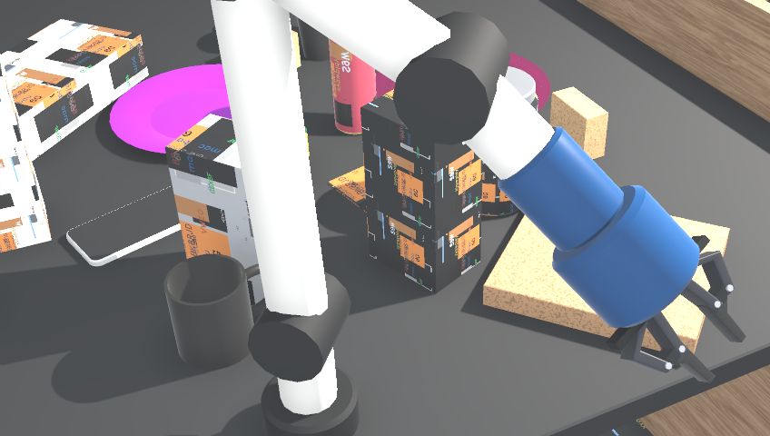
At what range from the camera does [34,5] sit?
1587 mm

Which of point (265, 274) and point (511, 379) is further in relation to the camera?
point (511, 379)

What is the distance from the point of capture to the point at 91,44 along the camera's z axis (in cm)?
131.8

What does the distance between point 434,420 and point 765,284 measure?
36.8cm

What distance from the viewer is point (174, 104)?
129.9 centimetres

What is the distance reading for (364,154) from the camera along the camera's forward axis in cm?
95.6

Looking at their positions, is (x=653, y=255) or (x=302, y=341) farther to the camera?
(x=302, y=341)

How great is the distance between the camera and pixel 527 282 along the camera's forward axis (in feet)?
3.108

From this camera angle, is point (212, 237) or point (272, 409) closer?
point (272, 409)

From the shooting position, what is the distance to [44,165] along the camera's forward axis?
47.16 inches

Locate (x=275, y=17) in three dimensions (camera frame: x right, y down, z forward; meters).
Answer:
(-0.068, -0.124, 0.615)

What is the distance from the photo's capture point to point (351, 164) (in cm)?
117.3

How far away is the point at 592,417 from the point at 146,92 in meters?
0.759

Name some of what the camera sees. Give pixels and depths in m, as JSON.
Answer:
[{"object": "box", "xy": [580, 120], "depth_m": 1.133}]

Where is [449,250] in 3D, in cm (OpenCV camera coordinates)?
(6.3, 3.1, 96.4)

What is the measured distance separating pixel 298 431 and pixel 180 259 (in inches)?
12.14

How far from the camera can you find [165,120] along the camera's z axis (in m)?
1.267

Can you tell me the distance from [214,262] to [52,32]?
0.603 m
